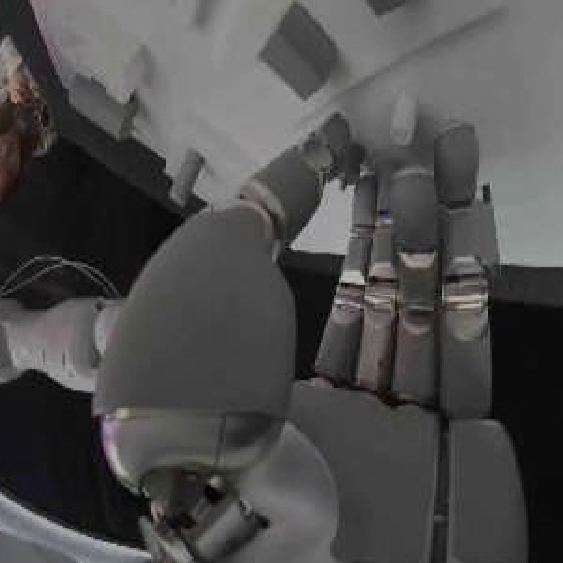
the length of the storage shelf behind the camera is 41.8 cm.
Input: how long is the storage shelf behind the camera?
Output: 41.8 cm
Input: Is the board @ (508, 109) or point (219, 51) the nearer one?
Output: the board @ (508, 109)
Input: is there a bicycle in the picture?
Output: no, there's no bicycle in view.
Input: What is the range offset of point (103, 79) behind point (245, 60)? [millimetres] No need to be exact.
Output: approx. 50 mm
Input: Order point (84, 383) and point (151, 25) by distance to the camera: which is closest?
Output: point (151, 25)
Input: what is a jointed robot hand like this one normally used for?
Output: it's normally used for grasping and handling objects.
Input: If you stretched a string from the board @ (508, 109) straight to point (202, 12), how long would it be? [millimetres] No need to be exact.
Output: approx. 132 mm
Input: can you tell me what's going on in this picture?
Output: a grey robot hand with jointed fingers is reaching over a pale surface that has several small grey blocks and cylindrical pieces on it.
